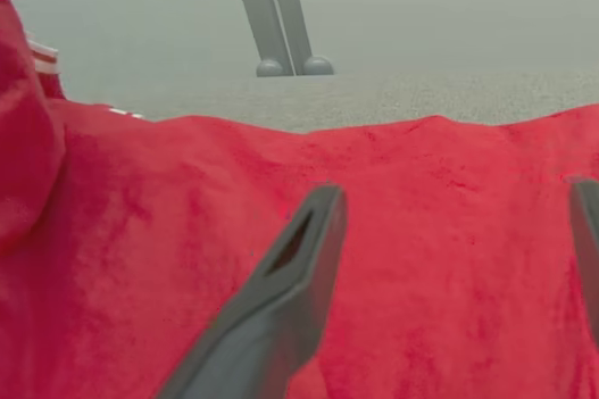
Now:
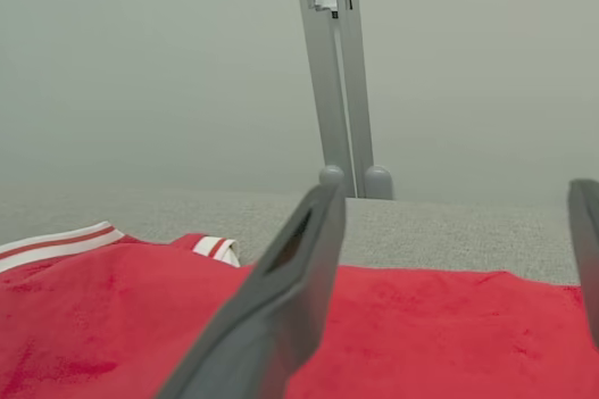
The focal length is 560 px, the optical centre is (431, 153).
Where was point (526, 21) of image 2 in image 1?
out of view
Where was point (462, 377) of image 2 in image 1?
[388, 215]
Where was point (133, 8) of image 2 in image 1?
out of view
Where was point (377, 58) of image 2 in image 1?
out of view
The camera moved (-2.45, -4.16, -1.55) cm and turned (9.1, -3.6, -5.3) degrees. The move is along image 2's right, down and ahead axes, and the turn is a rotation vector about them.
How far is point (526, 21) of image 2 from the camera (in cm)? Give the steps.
In image 1: out of view, so can't triangulate
Depth ≈ 70.4 cm
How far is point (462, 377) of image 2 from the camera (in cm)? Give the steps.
In image 1: (388, 215)
Lens distortion: small
With the camera's turn undone = (388, 215) rotated by (-9.1, 3.6, 5.3) degrees = (413, 304)
Disparity in y = 304 − 377 = -73 px
Pixels from centre = 304 − 153 = 151 px
Depth = (focal length × move down − pixels from centre × move ahead) / disparity = (560 × (-4.16) − 151 × (-1.55)) / (-73) = (-2329.6 − (-234.05)) / (-73) = -2095.55 / (-73) = 28.7 cm
